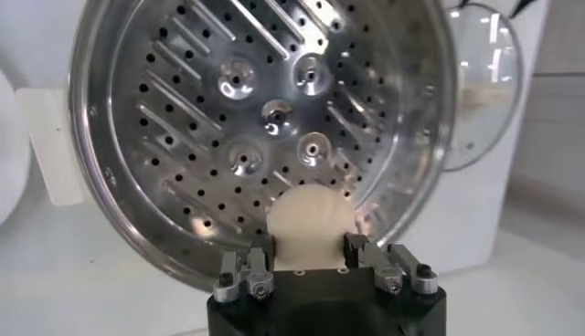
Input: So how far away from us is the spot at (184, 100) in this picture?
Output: 25.7 cm.
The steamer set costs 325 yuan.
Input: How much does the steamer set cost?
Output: 325 yuan
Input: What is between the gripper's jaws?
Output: A pale, rounded, bun-like object
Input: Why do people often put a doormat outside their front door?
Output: It lets people wipe dirt off their shoes before going inside.
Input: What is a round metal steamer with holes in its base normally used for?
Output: Steaming food
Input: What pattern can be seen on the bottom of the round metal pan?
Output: It has many small round holes along with raised straight ridges.
